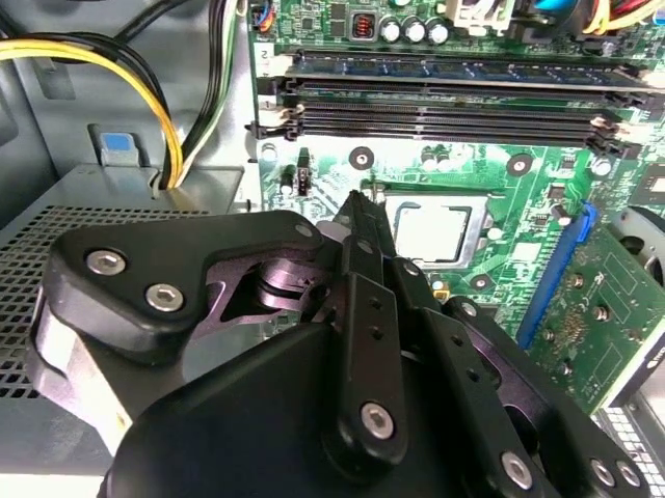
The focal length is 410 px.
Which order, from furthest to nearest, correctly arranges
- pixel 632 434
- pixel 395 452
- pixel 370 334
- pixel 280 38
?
1. pixel 632 434
2. pixel 280 38
3. pixel 370 334
4. pixel 395 452

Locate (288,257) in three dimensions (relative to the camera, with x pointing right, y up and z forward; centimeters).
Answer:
(-1.1, -0.3, 10.9)

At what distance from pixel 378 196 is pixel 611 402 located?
145mm

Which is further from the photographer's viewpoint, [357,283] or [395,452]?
[357,283]

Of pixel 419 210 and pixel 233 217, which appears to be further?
pixel 419 210

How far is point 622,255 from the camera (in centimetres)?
17.6

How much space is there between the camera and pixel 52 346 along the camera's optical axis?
74 mm

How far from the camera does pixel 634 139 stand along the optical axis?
16.7 cm

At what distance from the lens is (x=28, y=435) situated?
0.096 meters

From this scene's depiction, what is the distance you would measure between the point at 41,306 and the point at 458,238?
187mm

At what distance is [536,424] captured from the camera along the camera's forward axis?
9.7 cm

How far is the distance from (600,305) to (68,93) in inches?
10.44

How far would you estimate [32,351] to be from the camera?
78 mm

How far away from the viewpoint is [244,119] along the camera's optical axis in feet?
0.639

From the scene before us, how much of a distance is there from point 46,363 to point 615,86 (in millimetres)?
185

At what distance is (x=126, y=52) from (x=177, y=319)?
106 mm

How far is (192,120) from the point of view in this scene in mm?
195

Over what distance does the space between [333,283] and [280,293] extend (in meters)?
0.016

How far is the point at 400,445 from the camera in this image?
6.2 centimetres

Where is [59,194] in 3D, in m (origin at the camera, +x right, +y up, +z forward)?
(-0.123, 0.023, 0.184)

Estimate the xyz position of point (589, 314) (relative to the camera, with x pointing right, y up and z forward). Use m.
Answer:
(0.124, -0.033, 0.196)

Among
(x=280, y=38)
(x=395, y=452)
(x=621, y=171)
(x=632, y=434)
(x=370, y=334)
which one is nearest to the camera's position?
(x=395, y=452)
